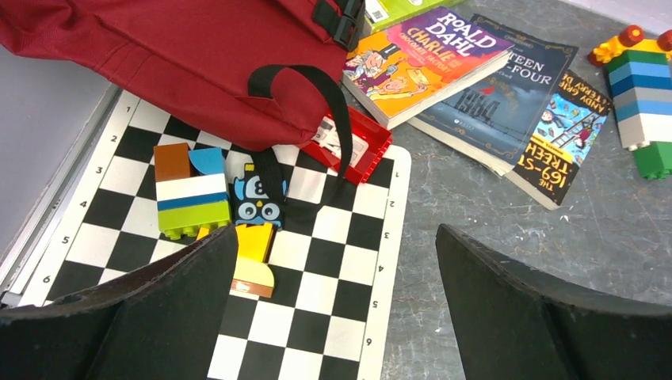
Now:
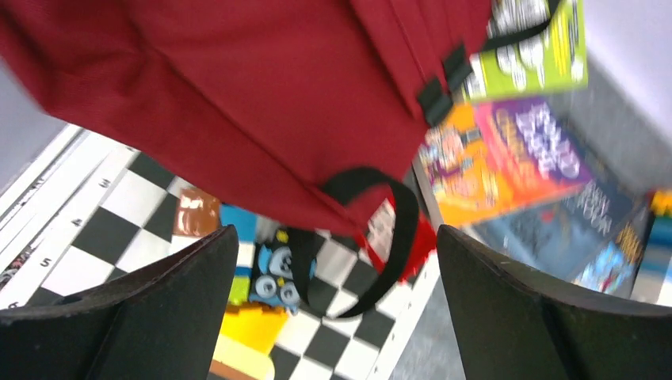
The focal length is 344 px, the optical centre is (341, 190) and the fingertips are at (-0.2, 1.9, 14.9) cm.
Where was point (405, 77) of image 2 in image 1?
[296, 5]
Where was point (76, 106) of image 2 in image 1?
[36, 44]
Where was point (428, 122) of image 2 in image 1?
[337, 41]
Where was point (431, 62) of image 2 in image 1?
out of view
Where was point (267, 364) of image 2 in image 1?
[267, 272]
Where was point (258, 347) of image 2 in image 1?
[253, 256]
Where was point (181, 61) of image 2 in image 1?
[107, 16]
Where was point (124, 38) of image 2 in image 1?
out of view
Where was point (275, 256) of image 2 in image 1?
[248, 184]
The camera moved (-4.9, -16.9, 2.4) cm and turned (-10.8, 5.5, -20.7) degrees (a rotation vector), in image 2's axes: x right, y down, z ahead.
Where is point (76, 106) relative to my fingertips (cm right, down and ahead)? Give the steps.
Same point in image 1: (36, 44)
Lens distortion: small
Corrected for the turn = (36, 44) rotated by (10.8, -5.5, 20.7) degrees = (24, -196)
Shift in y = -196 − 106 = -302 px
Pixels from centre = -196 − 190 = -386 px
Depth = (focal length × move down − pixels from centre × move ahead) / shift = (344 × (-16.9) − (-386) × 2.4) / (-302) = (-5813.6 − (-926.4)) / (-302) = -4887.2 / (-302) = 16.2 cm
Right of the camera ≈ -12.7 cm
Down from the camera ≈ -4.0 cm
From the fingertips = (right, down, depth) − fingertips = (-12.7, -4.0, 16.2) − (-0.2, 1.9, 14.9) = (-12.5, -5.9, 1.3) cm
Would closing now pinch that exact spot? no
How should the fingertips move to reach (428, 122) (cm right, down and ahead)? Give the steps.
Same point in image 1: (337, 41)
Lens distortion: small
Corrected for the turn = (337, 41) rotated by (10.8, -5.5, 20.7) degrees = (373, -39)
Shift in y = -39 − 122 = -161 px
Pixels from centre = -39 − 190 = -229 px
Depth = (focal length × move down − pixels from centre × move ahead) / shift = (344 × (-16.9) − (-229) × 2.4) / (-161) = (-5813.6 − (-549.6)) / (-161) = -5264 / (-161) = 32.7 cm
Right of the camera = (x − centre x) × depth / focal length = (428 − 341) × 32.7 / 344 = 8.3 cm
Down from the camera = (y − centre y) × depth / focal length = (122 − 190) × 32.7 / 344 = -6.5 cm
From the fingertips = (right, down, depth) − fingertips = (8.3, -6.5, 32.7) − (-0.2, 1.9, 14.9) = (8.5, -8.4, 17.8) cm
Would closing now pinch that exact spot? no
